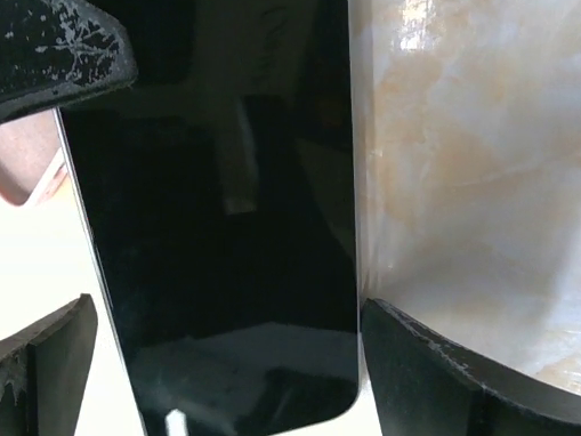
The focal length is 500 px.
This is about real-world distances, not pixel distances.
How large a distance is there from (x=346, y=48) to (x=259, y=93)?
0.023 metres

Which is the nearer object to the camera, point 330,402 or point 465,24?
point 465,24

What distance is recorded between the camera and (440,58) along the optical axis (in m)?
0.121

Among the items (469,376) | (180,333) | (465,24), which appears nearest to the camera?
(469,376)

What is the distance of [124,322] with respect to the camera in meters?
0.133

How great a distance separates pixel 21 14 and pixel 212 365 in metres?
0.102

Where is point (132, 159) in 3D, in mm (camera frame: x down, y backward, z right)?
(-14, -119, -39)

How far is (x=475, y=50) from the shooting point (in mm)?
117

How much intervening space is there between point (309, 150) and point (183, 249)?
1.66 inches

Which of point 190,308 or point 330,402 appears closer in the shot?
point 190,308

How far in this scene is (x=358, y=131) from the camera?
0.441 feet

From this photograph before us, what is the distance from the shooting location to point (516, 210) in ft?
0.416

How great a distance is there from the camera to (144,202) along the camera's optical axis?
12.3cm

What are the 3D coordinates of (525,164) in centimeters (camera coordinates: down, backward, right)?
(-1.2, -12.2, 5.5)

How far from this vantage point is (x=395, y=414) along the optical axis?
4.74 inches

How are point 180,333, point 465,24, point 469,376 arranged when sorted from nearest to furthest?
1. point 469,376
2. point 465,24
3. point 180,333

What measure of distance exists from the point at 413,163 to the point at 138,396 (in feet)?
0.337

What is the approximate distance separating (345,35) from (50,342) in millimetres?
99

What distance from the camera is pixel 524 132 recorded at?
0.394ft

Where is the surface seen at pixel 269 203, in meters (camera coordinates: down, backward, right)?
(-0.004, -0.131, -0.006)

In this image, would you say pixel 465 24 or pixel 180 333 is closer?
pixel 465 24

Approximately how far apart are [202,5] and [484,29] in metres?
0.063

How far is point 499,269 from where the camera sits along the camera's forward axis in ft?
0.440
